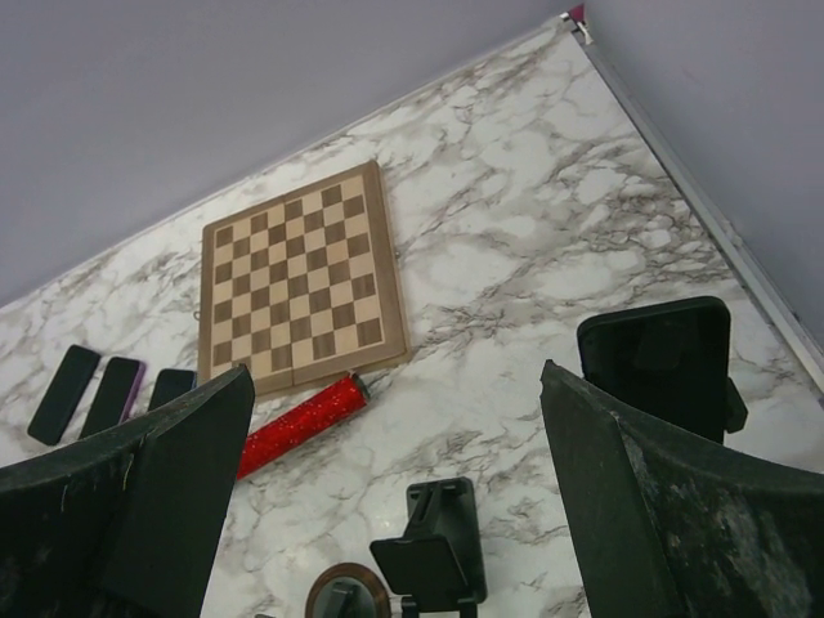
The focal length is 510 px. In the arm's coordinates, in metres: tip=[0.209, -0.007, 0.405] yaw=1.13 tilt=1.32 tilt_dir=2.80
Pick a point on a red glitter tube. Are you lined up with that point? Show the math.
Red glitter tube: at (344, 398)
Spot straight below the gripper: (548, 491)
Offset right in the image ≈ -0.205 m
Offset up in the image ≈ 0.101 m
Image right, in the arm's axes = (cos(yaw), sin(yaw)) = (cos(1.13), sin(1.13)) = (0.427, 0.904)
Image up, in the arm's axes = (-sin(yaw), cos(yaw)) = (-0.904, 0.427)
Move = offset right × image right + offset up × image up = -0.205 × (0.427, 0.904) + 0.101 × (-0.904, 0.427) = (-0.179, -0.142) m
Target = tip + move = (0.209, -0.007) + (-0.179, -0.142) = (0.030, -0.149) m
Length of the move = √((-0.179)² + (-0.142)²) = 0.228 m
Lined up (within 0.02 m)? 0.228 ≥ 0.02, so no
